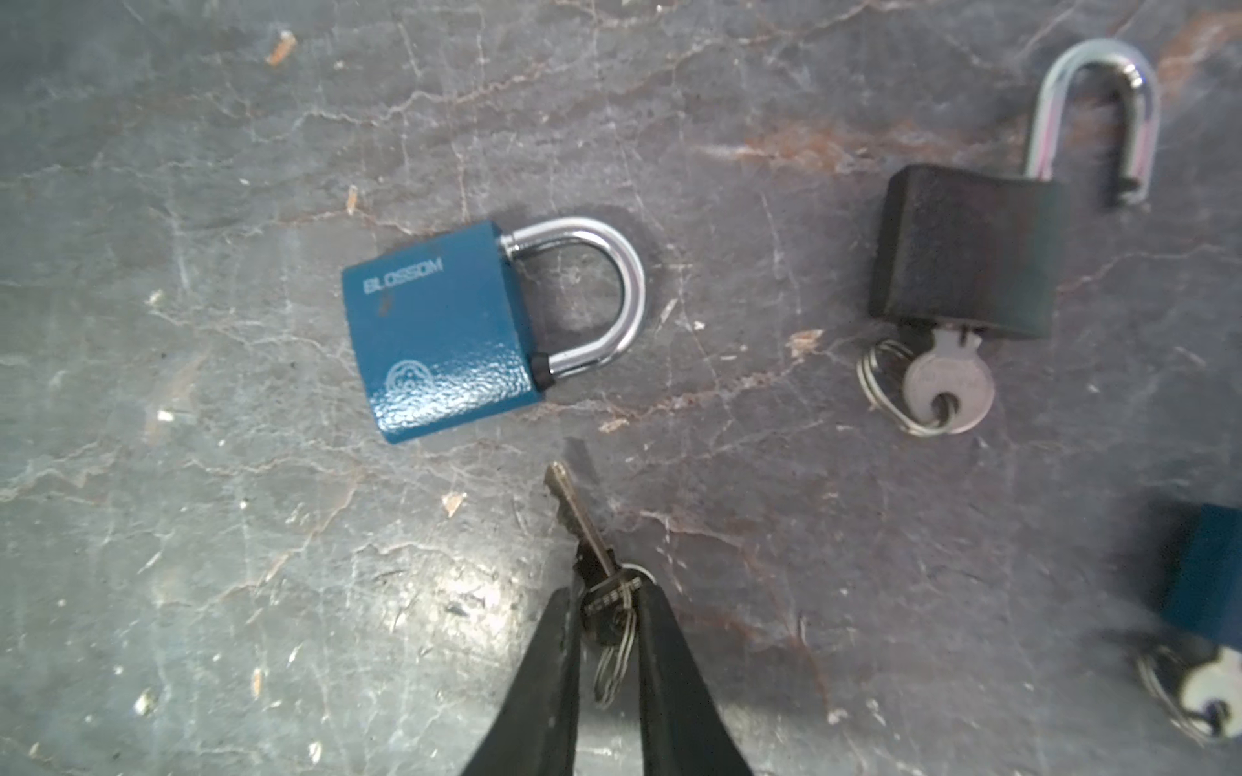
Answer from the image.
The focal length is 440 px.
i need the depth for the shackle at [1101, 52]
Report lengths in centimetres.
9.0 cm

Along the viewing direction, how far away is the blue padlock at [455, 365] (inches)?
3.5 in

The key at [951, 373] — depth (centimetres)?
8.9 cm

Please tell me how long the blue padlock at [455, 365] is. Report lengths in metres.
0.062 m

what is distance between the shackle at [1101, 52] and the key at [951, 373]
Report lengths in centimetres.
7.0 cm

